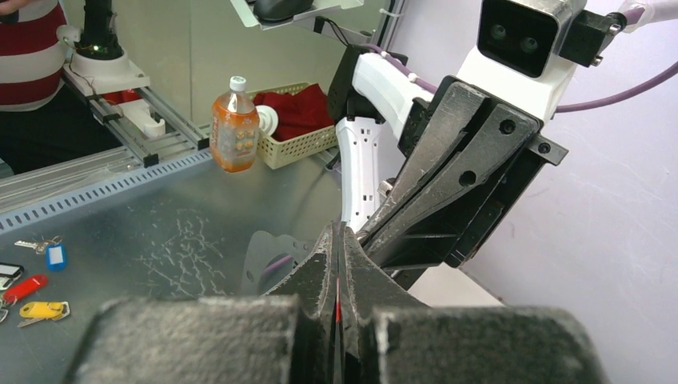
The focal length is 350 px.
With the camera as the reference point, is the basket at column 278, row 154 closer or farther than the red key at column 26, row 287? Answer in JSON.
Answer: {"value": "farther"}
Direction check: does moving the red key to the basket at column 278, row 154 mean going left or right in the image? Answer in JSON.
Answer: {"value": "right"}
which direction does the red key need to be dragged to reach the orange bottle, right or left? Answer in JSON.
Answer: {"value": "right"}
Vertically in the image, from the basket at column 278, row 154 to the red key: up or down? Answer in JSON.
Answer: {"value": "down"}
